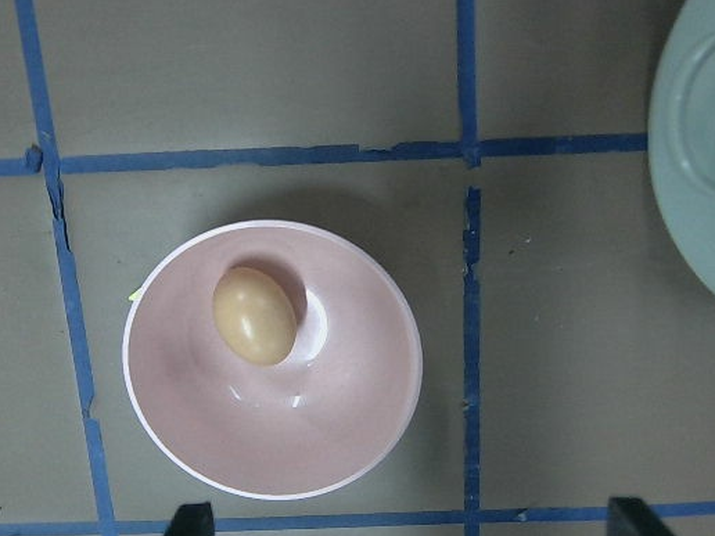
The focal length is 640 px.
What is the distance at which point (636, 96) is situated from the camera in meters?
0.359

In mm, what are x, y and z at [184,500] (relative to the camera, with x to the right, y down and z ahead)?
(-113, 153, 417)

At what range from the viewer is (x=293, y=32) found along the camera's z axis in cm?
35.4

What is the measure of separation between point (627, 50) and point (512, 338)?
6.86 inches

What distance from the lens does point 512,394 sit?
1.312 ft

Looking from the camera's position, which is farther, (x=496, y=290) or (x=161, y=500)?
(x=161, y=500)

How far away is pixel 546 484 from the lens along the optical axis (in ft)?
1.356

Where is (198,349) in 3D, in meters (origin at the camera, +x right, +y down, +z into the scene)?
(-0.092, 0.047, 0.370)

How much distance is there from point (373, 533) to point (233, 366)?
5.96 inches

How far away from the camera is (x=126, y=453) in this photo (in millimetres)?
409

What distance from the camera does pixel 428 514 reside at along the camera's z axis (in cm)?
41.9

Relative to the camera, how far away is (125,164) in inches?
14.56

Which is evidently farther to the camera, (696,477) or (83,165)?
(696,477)

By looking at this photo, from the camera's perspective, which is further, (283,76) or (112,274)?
(112,274)

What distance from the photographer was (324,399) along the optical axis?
376mm

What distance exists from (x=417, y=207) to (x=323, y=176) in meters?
0.057

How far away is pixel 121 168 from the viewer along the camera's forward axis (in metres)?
0.370

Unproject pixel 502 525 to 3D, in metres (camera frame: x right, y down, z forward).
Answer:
(0.096, 0.171, 0.421)

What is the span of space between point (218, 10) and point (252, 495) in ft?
0.845

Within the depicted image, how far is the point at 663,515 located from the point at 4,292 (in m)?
0.441

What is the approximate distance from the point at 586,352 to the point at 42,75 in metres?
0.355
